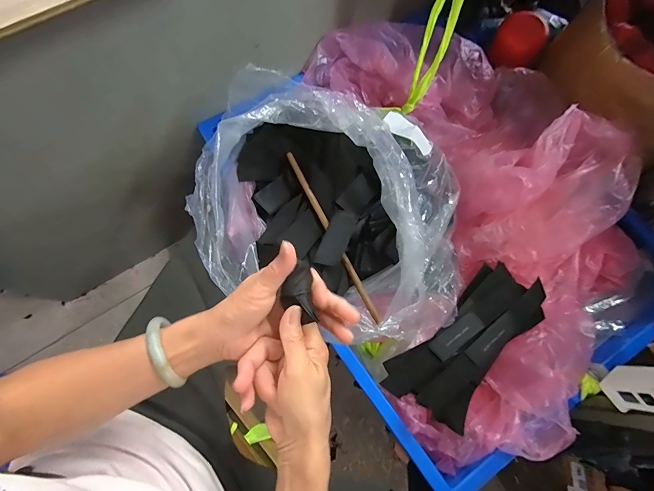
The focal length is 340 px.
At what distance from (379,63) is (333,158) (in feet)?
0.885

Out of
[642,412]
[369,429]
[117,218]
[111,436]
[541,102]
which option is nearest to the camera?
[111,436]

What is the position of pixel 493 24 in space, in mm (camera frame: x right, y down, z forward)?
(387, -514, 780)

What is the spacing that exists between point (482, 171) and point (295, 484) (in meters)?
0.592

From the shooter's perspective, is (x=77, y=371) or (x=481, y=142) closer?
(x=77, y=371)

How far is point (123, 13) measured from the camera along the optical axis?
1.432ft

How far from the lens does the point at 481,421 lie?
1.781ft

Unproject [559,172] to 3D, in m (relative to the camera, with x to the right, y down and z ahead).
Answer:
(0.413, -0.129, 0.595)

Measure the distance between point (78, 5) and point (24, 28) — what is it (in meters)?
0.063

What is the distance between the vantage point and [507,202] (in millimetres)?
616

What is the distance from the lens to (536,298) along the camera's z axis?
59.9 centimetres

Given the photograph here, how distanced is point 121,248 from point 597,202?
1.088m

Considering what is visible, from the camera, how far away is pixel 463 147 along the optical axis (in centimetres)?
70.8

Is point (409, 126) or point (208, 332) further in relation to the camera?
point (409, 126)

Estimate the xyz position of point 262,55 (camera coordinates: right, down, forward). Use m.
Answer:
(-0.128, -0.374, 0.660)

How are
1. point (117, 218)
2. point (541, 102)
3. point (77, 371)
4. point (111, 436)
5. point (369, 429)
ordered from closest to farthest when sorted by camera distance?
1. point (77, 371)
2. point (111, 436)
3. point (541, 102)
4. point (117, 218)
5. point (369, 429)

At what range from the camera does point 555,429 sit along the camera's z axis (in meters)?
0.517

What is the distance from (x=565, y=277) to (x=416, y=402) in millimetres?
365

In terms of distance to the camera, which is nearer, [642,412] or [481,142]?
[642,412]

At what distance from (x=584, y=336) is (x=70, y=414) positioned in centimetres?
71.6

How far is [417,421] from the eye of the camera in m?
0.513

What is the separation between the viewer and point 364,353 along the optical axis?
0.681 meters

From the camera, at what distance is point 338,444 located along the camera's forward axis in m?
0.904
